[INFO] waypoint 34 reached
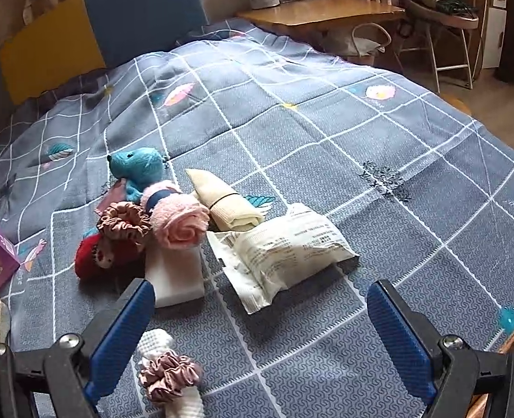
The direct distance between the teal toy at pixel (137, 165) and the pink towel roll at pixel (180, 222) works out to 128 mm.
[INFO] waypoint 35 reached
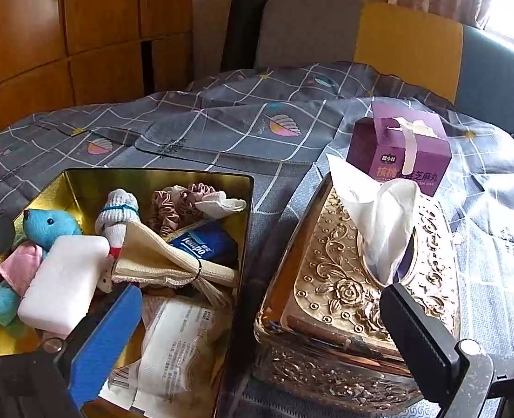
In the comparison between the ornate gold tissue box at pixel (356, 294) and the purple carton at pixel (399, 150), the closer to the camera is the ornate gold tissue box.
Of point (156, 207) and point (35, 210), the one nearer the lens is point (35, 210).
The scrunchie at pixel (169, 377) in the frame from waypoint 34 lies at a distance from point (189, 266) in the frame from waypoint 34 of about 115 mm.
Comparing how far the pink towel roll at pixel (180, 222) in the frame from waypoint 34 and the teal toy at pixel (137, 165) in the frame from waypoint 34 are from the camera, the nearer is the pink towel roll.
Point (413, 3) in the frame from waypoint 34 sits 1061 mm from the camera.
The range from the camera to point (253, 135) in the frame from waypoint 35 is 539 mm.
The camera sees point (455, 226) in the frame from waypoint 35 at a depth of 340 mm.
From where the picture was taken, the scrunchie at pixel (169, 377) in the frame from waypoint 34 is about 171 mm away.
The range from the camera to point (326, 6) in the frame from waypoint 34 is 906 mm.
